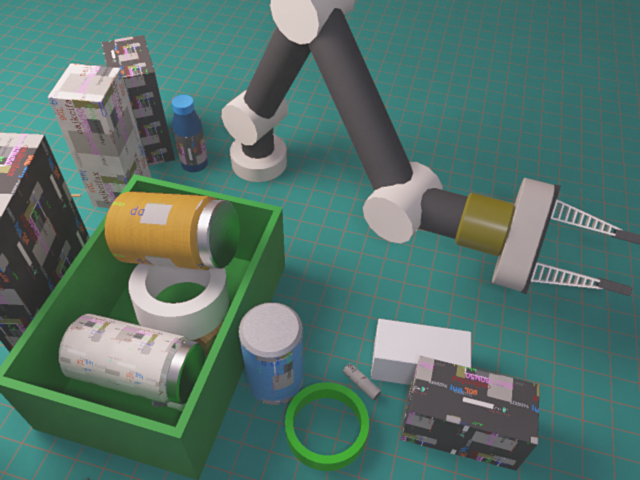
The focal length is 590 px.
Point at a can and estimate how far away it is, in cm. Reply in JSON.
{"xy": [272, 352], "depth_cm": 59.7}
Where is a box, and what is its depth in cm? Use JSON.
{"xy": [99, 130], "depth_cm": 76.1}
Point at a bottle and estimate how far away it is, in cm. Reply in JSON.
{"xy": [189, 134], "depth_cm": 87.4}
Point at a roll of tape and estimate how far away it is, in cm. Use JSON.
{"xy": [180, 315], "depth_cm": 65.8}
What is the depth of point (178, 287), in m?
0.789
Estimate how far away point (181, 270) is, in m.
0.742
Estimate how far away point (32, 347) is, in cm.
61.4
